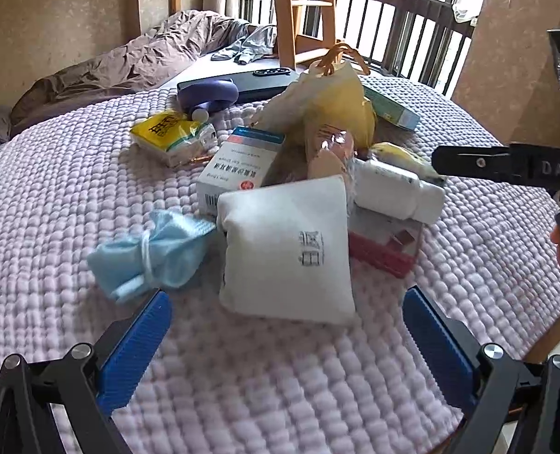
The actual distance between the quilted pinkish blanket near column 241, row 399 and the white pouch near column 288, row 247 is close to 8.6 centimetres.
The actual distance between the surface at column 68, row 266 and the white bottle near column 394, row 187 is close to 23.3 centimetres.
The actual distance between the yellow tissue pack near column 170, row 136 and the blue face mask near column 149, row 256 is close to 13.2 centimetres.
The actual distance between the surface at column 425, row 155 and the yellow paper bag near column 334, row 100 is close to 14.8 centimetres.
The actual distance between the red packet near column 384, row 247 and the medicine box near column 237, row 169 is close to 11.3 centimetres.
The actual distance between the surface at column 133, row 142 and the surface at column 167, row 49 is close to 177.7 centimetres.
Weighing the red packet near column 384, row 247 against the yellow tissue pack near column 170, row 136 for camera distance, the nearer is the red packet.
